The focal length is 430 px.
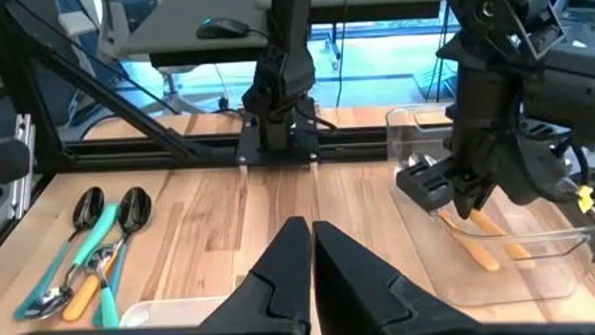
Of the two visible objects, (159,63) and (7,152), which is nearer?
(7,152)

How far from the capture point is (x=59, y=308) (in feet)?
1.49

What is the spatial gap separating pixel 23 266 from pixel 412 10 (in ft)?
2.88

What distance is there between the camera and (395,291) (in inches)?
2.70

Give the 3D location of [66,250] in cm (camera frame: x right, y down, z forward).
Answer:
(-29.0, 10.4, 52.8)

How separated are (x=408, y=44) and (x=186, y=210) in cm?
316.7

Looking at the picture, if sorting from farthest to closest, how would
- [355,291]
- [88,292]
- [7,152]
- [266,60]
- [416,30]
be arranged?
1. [416,30]
2. [266,60]
3. [88,292]
4. [7,152]
5. [355,291]

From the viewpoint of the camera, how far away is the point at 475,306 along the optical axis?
0.45m

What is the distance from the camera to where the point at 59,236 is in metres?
0.55

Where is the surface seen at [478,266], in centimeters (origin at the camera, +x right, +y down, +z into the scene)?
(20.1, 11.0, 49.2)

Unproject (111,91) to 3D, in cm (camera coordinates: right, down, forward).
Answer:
(-27.0, -11.0, 61.1)

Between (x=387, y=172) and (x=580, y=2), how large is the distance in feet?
9.85

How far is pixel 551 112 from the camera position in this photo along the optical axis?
1.195 ft

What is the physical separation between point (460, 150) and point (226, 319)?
42.7cm

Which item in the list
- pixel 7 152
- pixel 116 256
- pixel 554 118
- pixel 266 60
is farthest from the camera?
pixel 266 60

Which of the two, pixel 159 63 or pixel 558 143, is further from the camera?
pixel 159 63

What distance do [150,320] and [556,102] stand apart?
0.43m

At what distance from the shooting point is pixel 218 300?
0.46 metres

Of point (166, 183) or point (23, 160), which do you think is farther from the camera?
point (166, 183)

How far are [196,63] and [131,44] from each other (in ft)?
0.54

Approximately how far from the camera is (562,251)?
0.42 metres

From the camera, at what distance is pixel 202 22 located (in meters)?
1.12

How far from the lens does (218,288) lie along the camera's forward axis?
47.7 centimetres
